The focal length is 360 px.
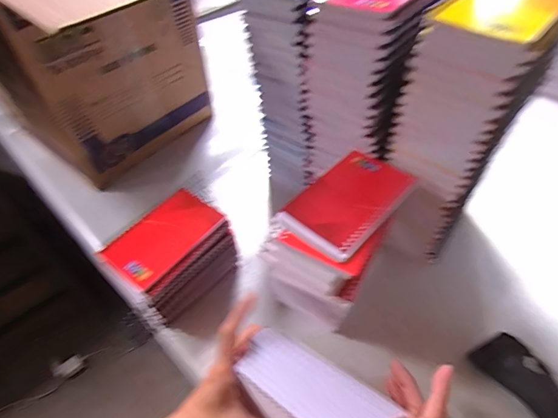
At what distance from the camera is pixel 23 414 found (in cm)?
108.4

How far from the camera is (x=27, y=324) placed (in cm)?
115.2

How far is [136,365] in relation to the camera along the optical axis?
1.209 meters

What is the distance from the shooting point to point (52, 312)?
119.0 centimetres

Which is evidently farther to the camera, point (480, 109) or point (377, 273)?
point (377, 273)

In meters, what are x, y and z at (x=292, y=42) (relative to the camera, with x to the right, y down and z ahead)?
(0.015, -0.181, 0.400)

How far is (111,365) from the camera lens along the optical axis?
118.2 centimetres

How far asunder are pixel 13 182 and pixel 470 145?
45.30 inches

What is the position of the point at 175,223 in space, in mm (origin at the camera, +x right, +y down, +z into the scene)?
(-122, 17, 418)

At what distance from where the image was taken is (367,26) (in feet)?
1.106

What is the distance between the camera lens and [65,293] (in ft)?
3.954

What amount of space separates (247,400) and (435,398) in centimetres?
15.5

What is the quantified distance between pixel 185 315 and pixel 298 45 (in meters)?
0.341

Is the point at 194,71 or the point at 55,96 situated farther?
the point at 194,71

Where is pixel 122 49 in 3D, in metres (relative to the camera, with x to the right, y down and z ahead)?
(-0.226, -0.230, 0.521)

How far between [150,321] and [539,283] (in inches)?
28.18

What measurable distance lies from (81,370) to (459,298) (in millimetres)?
1201

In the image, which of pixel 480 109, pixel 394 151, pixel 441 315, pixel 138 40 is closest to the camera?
pixel 480 109

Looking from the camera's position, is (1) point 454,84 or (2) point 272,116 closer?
(1) point 454,84

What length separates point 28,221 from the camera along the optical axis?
1091mm

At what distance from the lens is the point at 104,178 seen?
57.7cm

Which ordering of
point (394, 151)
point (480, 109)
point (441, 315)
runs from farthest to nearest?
point (441, 315) > point (394, 151) > point (480, 109)

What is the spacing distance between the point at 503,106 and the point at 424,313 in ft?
0.889
